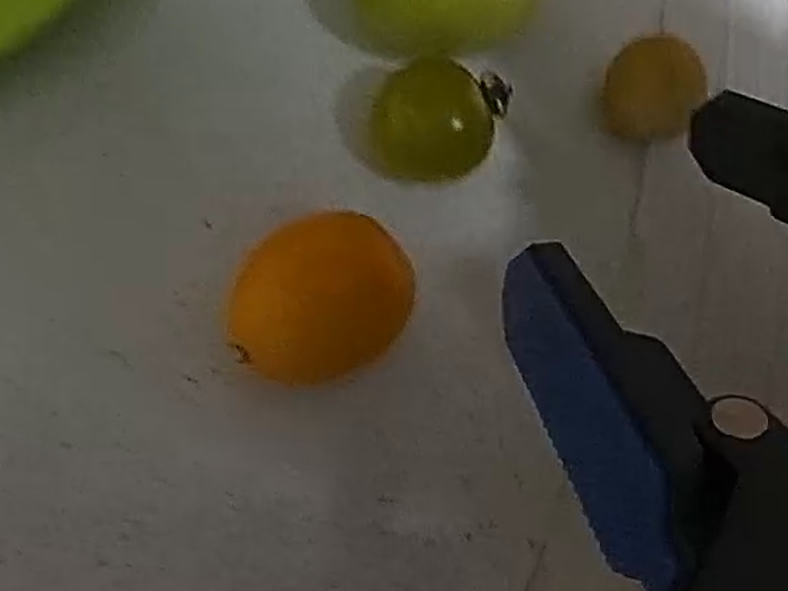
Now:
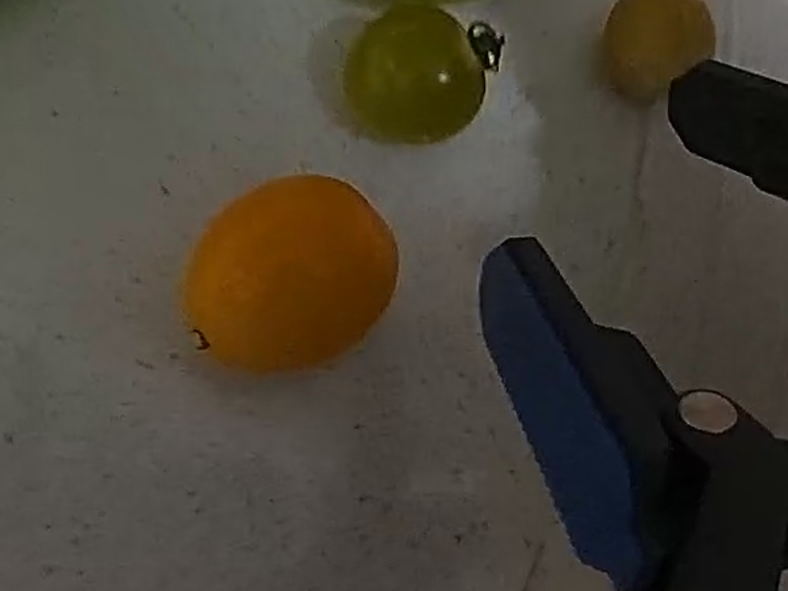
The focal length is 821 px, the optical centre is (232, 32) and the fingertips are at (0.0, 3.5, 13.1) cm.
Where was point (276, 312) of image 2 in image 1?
[309, 330]
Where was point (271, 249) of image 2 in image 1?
[304, 274]
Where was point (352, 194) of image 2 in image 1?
[375, 226]
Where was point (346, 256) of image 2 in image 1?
[369, 281]
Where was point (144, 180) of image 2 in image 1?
[188, 215]
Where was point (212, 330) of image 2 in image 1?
[253, 346]
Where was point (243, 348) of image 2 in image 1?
[280, 362]
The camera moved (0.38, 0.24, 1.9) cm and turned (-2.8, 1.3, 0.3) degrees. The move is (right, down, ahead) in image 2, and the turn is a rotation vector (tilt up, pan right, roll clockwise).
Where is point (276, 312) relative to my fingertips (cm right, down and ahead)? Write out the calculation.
In image 1: (309, 330)
Lens distortion: too large to triangulate
Depth by eye ≈ 12.5 cm
Right of the camera ≈ 0.7 cm
Down from the camera ≈ 4.5 cm
From the fingertips = (right, down, depth) − fingertips = (0.7, 4.5, 12.5) − (0.0, 3.5, 13.1) = (0.7, 1.0, -0.6) cm
Between the fingers? yes
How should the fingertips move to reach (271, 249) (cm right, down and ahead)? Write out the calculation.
In image 1: (304, 274)
Lens distortion: too large to triangulate
Depth by eye ≈ 12.8 cm
Right of the camera = (x − centre x) × depth / focal length = (271 − 232) × 12.8 / 821 = 0.6 cm
Down from the camera = (y − centre y) × depth / focal length = (249 − 32) × 12.8 / 821 = 3.4 cm
From the fingertips = (right, down, depth) − fingertips = (0.6, 3.4, 12.8) − (0.0, 3.5, 13.1) = (0.6, -0.1, -0.3) cm
Between the fingers? yes
